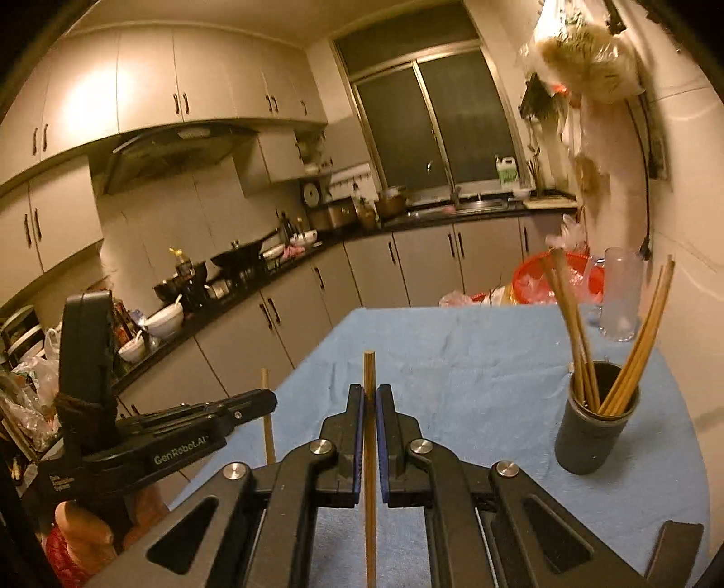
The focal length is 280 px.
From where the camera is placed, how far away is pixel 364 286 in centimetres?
186.6

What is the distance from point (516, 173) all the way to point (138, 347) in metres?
2.279

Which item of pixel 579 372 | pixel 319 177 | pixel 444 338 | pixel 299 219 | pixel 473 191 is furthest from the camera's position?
pixel 319 177

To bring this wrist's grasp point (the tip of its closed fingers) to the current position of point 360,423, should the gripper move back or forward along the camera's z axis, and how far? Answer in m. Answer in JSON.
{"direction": "back", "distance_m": 0.032}

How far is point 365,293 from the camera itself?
6.228 feet

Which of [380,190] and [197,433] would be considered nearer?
[197,433]

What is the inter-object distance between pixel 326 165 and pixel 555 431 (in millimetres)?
2363

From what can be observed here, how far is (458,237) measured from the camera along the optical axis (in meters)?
1.416

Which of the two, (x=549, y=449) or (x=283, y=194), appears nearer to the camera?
(x=549, y=449)

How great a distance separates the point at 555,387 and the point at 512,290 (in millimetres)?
519

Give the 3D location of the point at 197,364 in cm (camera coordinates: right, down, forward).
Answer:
(-64.1, 17.2, 91.0)

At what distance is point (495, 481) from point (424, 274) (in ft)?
5.355

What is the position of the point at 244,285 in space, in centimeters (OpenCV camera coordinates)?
(-56.2, -15.4, 118.8)

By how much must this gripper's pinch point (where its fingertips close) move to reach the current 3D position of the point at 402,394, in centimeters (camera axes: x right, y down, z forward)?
(5.3, 7.8, 28.3)

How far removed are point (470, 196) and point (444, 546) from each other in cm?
199.7

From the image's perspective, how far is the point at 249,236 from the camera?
172.9 cm

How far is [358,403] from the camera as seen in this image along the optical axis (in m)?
0.107

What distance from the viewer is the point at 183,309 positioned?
38.36 inches

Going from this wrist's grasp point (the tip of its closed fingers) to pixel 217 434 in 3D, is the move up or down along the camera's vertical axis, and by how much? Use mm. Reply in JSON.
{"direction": "down", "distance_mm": 24}

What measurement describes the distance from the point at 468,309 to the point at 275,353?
3.182 ft

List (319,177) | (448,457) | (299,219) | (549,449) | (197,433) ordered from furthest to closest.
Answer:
(319,177) > (299,219) > (549,449) > (197,433) > (448,457)

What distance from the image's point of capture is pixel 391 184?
2.039m

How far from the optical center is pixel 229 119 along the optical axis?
1087 mm

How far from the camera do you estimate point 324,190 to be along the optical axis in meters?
2.180

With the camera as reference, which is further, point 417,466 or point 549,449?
point 549,449

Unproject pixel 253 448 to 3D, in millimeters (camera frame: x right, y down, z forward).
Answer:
(-175, 199, 372)

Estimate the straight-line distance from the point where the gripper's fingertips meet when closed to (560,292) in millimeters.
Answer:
203
